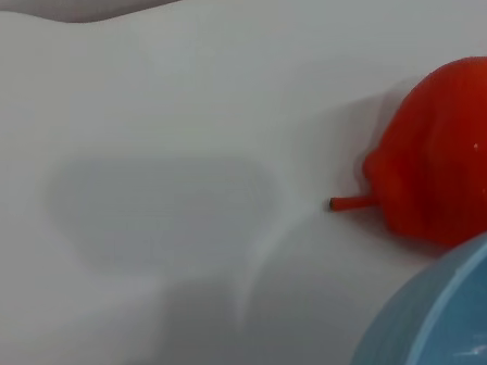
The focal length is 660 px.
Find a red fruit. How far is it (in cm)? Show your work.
Position in the image: (442, 171)
Edge pixels: (426, 77), (426, 239)
Span in pixels = 239 − 77 = 162 px
Physical span ≈ 6.9 cm
Distance = focal length × physical span ÷ span in pixels = 660 × 6.9 ÷ 162 = 28.1 cm
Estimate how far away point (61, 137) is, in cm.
32.0
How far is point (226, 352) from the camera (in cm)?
27.5
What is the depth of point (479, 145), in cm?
25.8
